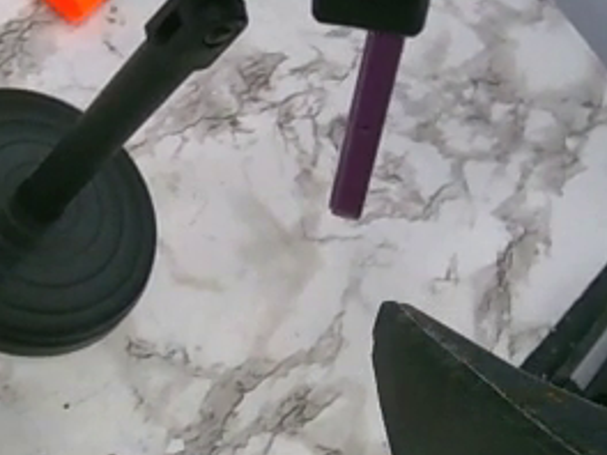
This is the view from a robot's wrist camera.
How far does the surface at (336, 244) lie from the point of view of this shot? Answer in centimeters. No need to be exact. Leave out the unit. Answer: 46
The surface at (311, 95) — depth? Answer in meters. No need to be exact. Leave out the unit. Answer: 0.50
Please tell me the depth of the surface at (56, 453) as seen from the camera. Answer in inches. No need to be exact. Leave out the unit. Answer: 13
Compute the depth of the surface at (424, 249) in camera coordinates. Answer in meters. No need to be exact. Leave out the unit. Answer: 0.50
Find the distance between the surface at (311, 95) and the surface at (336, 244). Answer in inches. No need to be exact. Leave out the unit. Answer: 4
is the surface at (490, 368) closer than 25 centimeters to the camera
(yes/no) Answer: yes
